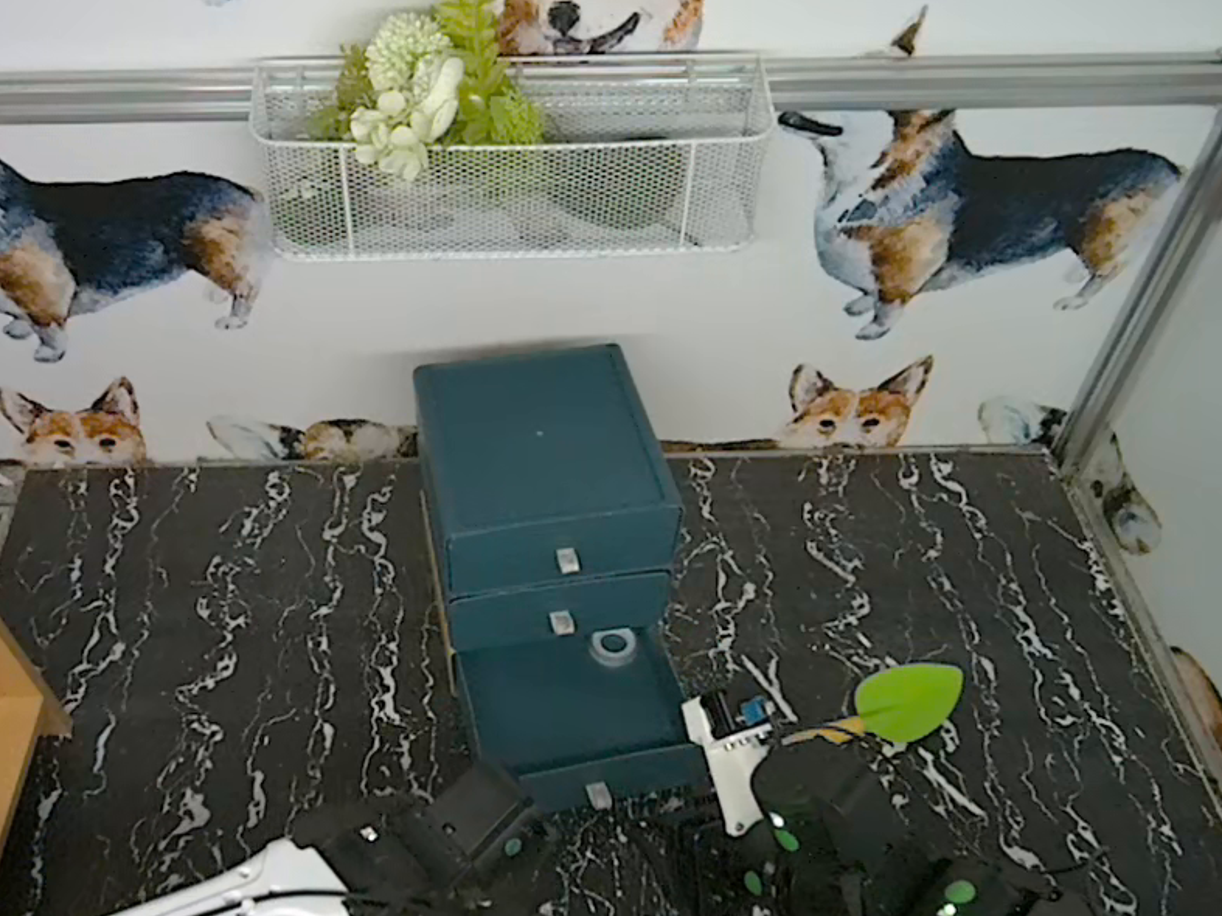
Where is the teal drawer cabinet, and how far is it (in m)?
(551, 505), 0.893 m
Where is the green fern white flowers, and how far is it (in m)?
(416, 86), 0.807 m
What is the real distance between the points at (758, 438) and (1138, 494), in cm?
38.5
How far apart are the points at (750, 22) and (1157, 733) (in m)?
0.706
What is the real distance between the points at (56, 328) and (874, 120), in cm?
78.3
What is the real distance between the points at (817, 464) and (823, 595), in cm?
17.9
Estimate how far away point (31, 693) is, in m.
0.956
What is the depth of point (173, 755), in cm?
102.2
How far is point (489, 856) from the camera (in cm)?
66.5
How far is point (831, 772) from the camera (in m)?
0.643
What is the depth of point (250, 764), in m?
1.010
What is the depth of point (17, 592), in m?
1.133
